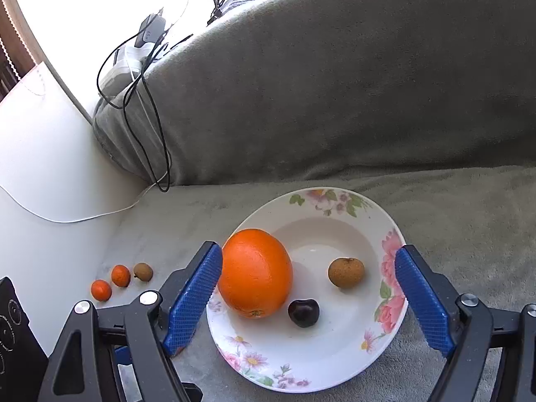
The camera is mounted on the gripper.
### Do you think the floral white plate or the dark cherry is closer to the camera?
The floral white plate.

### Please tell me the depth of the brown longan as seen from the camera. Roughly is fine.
Around 18 centimetres.

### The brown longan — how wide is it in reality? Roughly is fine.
Around 3 centimetres.

